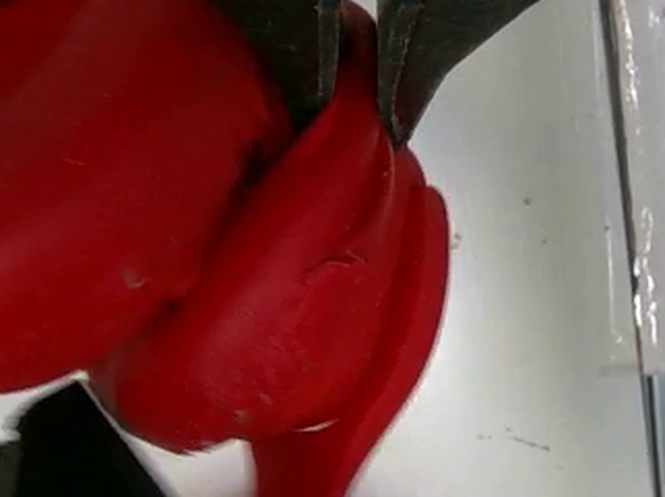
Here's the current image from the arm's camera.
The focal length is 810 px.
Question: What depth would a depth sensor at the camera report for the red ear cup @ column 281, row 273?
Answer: I'd estimate 0.115 meters.

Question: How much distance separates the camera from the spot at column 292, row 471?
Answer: The spot at column 292, row 471 sits about 0.148 meters away.

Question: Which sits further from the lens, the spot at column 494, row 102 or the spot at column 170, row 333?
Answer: My answer is the spot at column 494, row 102.

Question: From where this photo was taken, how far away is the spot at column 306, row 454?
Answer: The spot at column 306, row 454 sits about 0.148 meters away.

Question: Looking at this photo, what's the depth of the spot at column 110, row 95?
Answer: I'd say 0.102 meters.

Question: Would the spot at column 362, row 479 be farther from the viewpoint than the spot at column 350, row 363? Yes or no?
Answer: yes

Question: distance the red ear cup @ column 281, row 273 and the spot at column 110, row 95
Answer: They're about 0.034 meters apart.

